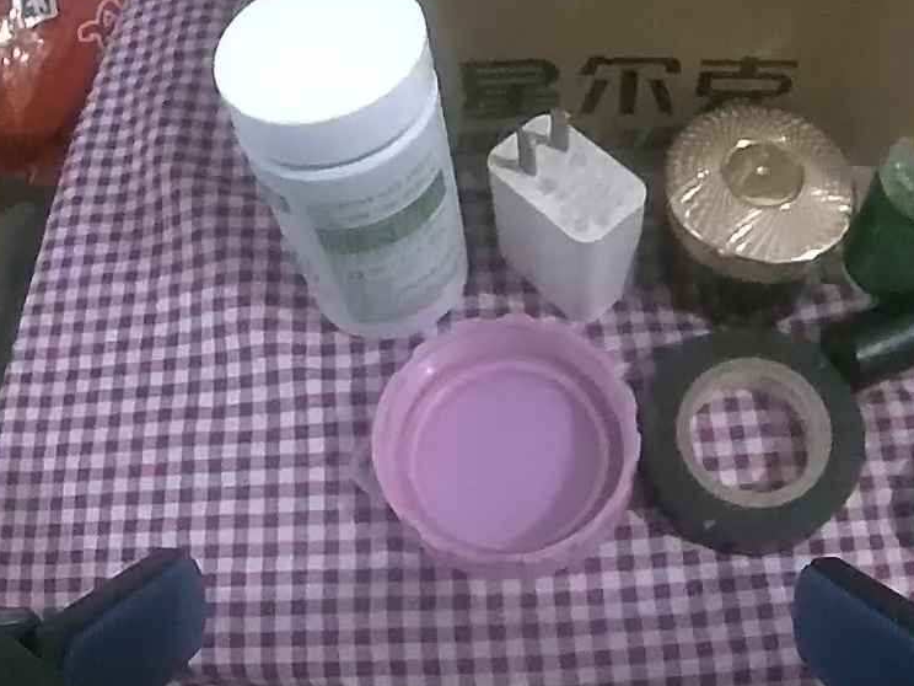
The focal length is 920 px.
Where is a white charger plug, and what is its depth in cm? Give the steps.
Location: (568, 232)
Edge pixels: (492, 152), (631, 272)
Size in the image = √((631 - 492)² + (272 - 152)²) = 184 px
Actual size ≈ 5.3 cm
Distance = focal length × actual size / size in the image = 920 × 5.3 / 184 = 26.5 cm
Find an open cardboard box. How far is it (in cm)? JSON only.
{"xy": [743, 30], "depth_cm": 24.2}
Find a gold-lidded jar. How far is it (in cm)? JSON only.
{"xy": [756, 220], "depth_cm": 24.3}
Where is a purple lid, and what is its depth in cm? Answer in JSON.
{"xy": [504, 454], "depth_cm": 25.7}
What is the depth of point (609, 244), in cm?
24.6
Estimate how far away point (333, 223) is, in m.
0.222
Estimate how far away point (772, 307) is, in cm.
26.8
